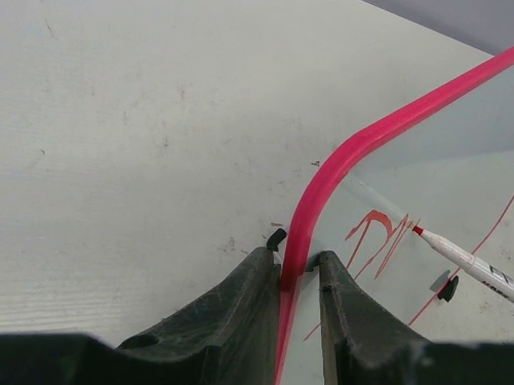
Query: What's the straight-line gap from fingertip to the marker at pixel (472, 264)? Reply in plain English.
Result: The straight-line distance between the gripper tips and the marker at pixel (472, 264) is 11.6 cm.
